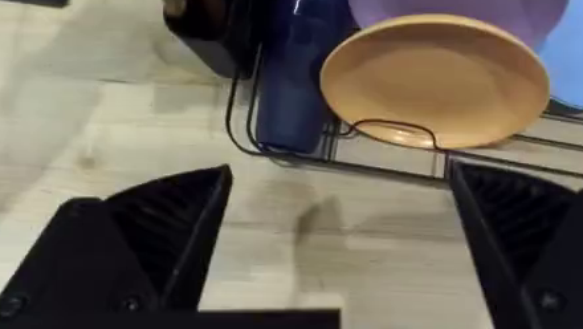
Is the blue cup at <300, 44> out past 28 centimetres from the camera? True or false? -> True
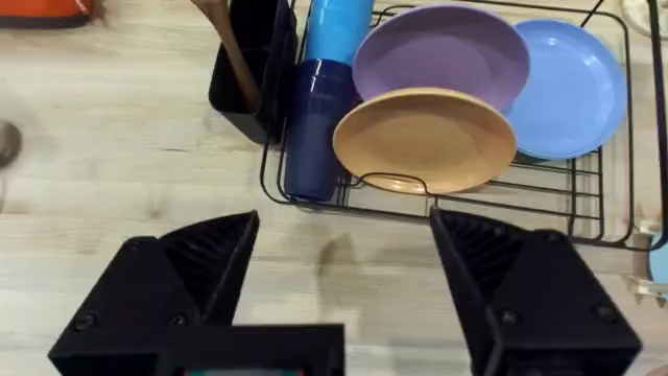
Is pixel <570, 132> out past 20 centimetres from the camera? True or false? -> True
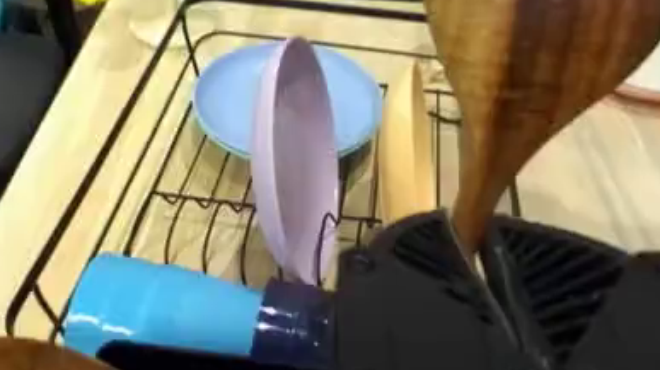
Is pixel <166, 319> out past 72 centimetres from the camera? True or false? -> False
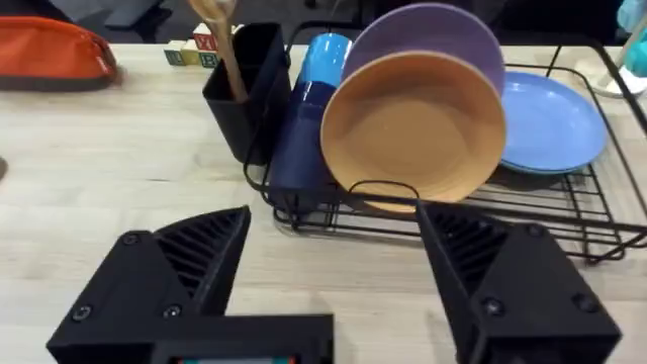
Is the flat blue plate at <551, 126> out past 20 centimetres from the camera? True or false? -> True
